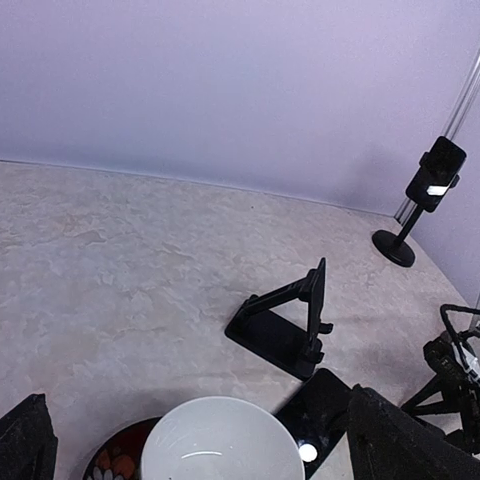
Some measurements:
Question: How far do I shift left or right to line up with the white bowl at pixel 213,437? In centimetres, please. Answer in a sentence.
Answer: Laterally, the white bowl at pixel 213,437 lies away from the gripper tips by 1.3 centimetres right.

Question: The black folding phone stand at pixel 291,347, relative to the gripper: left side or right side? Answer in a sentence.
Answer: Relative to the gripper, the black folding phone stand at pixel 291,347 is on the right.

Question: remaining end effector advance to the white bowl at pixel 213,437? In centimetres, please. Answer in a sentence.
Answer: Depth-wise, along the approach, the white bowl at pixel 213,437 lies in front of the fingers by 9.1 centimetres.

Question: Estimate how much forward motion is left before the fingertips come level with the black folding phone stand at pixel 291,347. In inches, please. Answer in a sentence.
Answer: For the fingertips to be even with the black folding phone stand at pixel 291,347, the arm must advance 9.3 inches.

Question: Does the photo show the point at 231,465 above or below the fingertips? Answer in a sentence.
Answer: The point at 231,465 appears below the fingertips in the photo.

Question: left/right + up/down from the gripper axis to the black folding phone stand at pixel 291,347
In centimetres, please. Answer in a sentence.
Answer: To center the black folding phone stand at pixel 291,347 on the tool axis, the gripper moves 11.3 centimetres right and 20.0 centimetres down.

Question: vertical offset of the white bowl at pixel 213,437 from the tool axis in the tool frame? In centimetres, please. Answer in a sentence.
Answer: The up/down move of the end effector in its own frame that lines it up with the white bowl at pixel 213,437 is 15.8 centimetres down.

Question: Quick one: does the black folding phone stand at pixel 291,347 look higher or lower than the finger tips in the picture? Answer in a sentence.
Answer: In the picture, the black folding phone stand at pixel 291,347 appears higher than the finger tips.

